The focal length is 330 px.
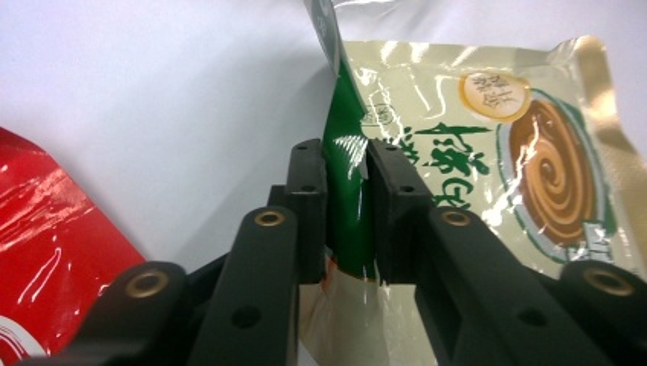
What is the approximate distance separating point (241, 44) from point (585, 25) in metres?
0.191

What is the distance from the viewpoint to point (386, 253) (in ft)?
0.278

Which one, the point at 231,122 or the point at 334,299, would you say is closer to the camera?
the point at 334,299

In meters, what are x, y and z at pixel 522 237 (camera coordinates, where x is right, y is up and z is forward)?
(0.074, -0.020, 0.123)

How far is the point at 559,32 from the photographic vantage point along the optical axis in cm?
18.0

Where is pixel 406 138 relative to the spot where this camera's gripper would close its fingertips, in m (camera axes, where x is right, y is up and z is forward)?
(0.027, 0.013, 0.019)

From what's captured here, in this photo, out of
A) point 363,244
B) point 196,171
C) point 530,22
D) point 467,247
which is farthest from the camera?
point 530,22

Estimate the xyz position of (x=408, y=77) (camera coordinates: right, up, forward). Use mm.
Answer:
(34, 43, 134)

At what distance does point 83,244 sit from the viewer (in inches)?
4.16

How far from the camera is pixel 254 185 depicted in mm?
126

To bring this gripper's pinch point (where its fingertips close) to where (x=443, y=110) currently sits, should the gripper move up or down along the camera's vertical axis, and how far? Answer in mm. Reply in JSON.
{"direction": "up", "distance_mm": 25}

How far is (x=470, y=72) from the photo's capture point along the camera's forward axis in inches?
5.57

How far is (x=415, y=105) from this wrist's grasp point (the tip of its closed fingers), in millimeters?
48

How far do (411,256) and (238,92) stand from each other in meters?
0.095

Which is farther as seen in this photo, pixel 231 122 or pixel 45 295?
pixel 231 122

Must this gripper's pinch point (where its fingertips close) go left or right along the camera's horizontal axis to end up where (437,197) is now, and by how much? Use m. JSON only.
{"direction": "right", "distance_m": 0.038}

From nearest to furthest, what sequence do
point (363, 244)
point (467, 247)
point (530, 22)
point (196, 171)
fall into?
point (467, 247)
point (363, 244)
point (196, 171)
point (530, 22)

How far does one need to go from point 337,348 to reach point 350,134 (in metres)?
0.061

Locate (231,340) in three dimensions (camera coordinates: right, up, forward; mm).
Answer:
(-13, -22, 47)

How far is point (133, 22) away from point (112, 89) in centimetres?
3.2

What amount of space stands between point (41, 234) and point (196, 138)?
0.187ft

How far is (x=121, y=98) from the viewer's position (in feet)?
0.413

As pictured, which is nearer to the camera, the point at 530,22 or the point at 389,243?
the point at 389,243

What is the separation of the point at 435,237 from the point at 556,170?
92 millimetres

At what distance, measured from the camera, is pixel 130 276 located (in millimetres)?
61

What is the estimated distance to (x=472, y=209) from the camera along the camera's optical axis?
0.124m

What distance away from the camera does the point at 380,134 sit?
0.121 m
